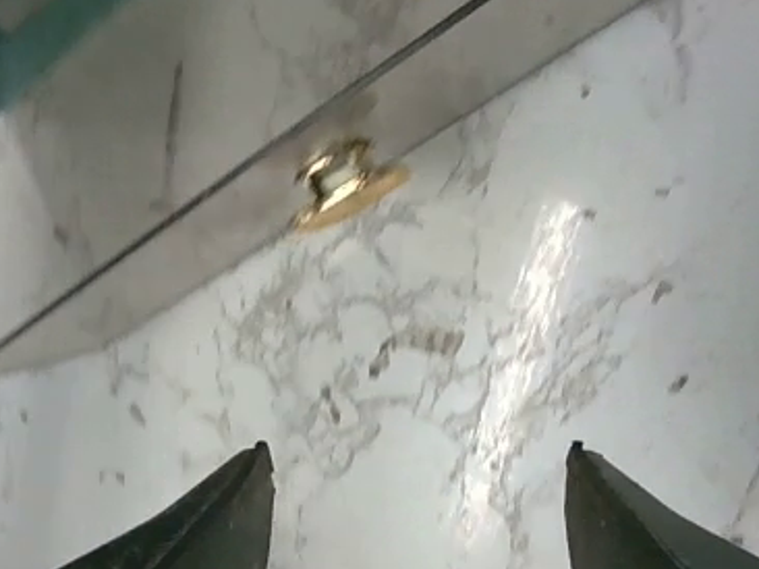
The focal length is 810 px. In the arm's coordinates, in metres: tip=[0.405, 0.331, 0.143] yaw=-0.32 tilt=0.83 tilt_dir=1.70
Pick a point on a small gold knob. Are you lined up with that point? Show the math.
Small gold knob: at (341, 177)
Going straight down, the gripper lands at: (592, 370)
Offset right in the picture: about -0.063 m
Offset up in the picture: about 0.061 m
Picture right, in the arm's axes = (cos(yaw), sin(yaw)) = (cos(-0.32), sin(-0.32)) = (0.949, -0.315)
Picture up, in the arm's axes = (-sin(yaw), cos(yaw)) = (0.315, 0.949)
Move = offset right * picture right + offset up * picture up = -0.063 * (0.949, -0.315) + 0.061 * (0.315, 0.949) = (-0.041, 0.078) m
New position = tip + move = (0.405, 0.331) + (-0.041, 0.078) = (0.364, 0.409) m
Length of the move = sqrt((-0.041)^2 + 0.078^2) = 0.088 m
Lined up (within 0.02 m)? 0.088 >= 0.02, so no
